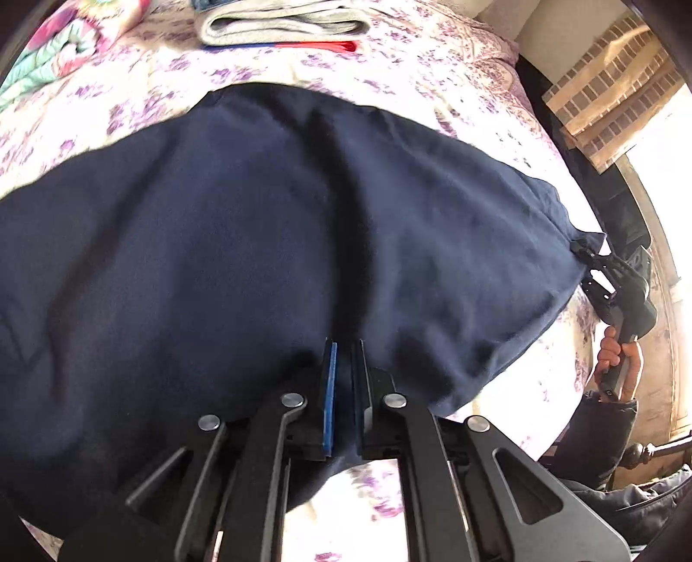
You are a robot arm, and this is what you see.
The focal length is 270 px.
Of the two, the spot at (438, 88) and the spot at (496, 162), the one nearest the camera is the spot at (496, 162).
Measured from the camera, the spot at (348, 120) is 16 cm away.
Between the spot at (295, 413) and the spot at (192, 174), the lens is nearest to the spot at (295, 413).
The spot at (278, 140) is at a depth of 15 cm.
Looking through the camera, the spot at (149, 166) is about 10 cm away.
The 3D distance between the spot at (149, 166) and the spot at (348, 120) comes to 13 cm.
